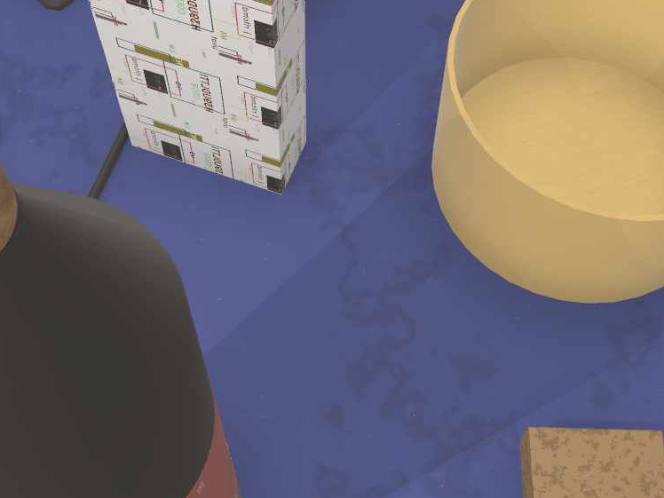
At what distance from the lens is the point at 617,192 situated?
1.809 feet

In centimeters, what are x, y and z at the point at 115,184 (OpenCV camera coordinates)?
(-12.2, -3.7, 55.3)

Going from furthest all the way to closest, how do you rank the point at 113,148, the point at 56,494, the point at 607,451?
the point at 113,148 > the point at 607,451 > the point at 56,494

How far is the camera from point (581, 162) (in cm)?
56.0

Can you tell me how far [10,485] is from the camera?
0.238 m

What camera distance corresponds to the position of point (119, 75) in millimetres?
503

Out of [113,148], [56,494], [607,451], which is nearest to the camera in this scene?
[56,494]

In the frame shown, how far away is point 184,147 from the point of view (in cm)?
54.5

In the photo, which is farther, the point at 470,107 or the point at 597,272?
the point at 470,107

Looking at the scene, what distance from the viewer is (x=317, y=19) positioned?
611 millimetres

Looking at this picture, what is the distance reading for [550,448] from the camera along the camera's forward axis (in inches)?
18.14

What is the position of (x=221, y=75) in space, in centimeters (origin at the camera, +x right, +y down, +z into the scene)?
(-5.3, -8.3, 47.0)

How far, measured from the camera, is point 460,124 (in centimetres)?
46.9

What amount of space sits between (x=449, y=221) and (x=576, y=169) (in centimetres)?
8.2

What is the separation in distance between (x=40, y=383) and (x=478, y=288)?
336 mm

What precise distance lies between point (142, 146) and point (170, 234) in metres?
0.059

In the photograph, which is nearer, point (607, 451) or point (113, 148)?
point (607, 451)

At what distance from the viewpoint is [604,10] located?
0.557 meters

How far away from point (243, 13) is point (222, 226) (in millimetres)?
149

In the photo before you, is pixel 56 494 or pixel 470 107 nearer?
pixel 56 494

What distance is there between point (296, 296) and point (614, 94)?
0.751 ft

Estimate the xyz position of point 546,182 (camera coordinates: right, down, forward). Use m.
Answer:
(0.121, -0.038, 0.554)

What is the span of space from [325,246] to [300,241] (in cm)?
1.4
